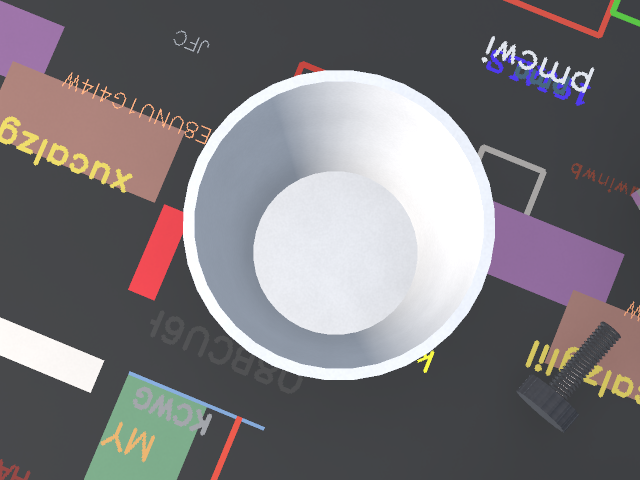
- What's the depth of the bolt at [567, 379] in this frame? No need to be exact.
- 475 millimetres
- What's the straight distance from the bolt at [567, 379] over to the cup at [339, 225]? No need to be exact.
- 85 millimetres
- Compared with point [381, 95], is point [50, 237] farther from the camera?
- yes
- The cup at [339, 225] — depth? No need to be exact.
- 489 millimetres
- Is point [265, 116] or is point [483, 140] the farther one from the camera?
- point [483, 140]
- What distance is there between point [483, 308] and point [381, 95]? No need to be exact.
- 100 millimetres
- how far point [50, 237] from point [483, 140]
No need to be exact.
- 141 millimetres
